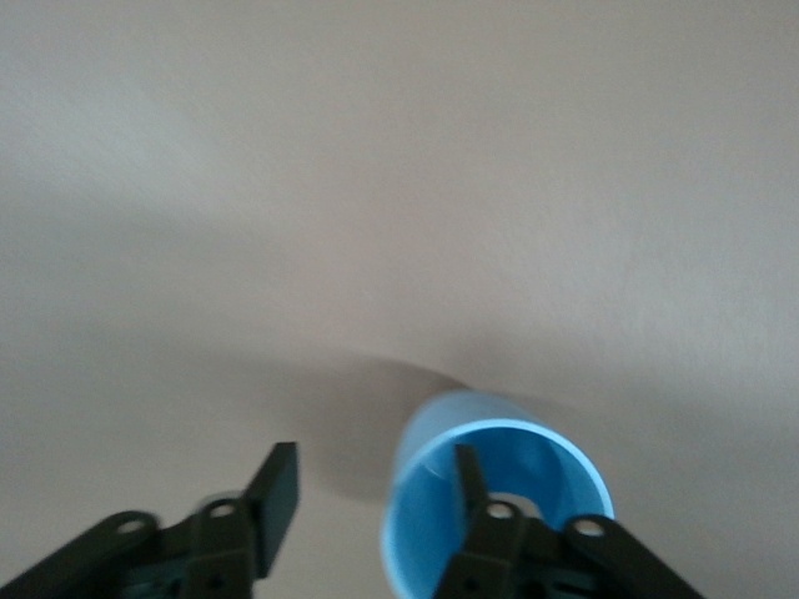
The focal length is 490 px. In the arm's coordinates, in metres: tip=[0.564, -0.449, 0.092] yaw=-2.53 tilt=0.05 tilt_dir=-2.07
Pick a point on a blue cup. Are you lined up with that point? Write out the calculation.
Blue cup: pixel (531, 462)
Spot straight below the gripper: (375, 414)
Gap right in the image ≈ 0.071 m
Gap up in the image ≈ -0.014 m
Image right, in the arm's axes = (cos(yaw), sin(yaw)) = (cos(-2.53), sin(-2.53)) = (-0.819, -0.574)
Image up, in the arm's axes = (-sin(yaw), cos(yaw)) = (0.574, -0.819)
Move = gap right × image right + gap up × image up = 0.071 × (-0.819, -0.574) + (-0.014) × (0.574, -0.819) = (-0.066, -0.029) m
Goal = tip + move = (0.564, -0.449) + (-0.066, -0.029) = (0.498, -0.478) m
Distance to move = √((-0.066)² + (-0.029)²) = 0.072 m
Lined up (within 0.02 m)? 0.072 ≥ 0.02, so no
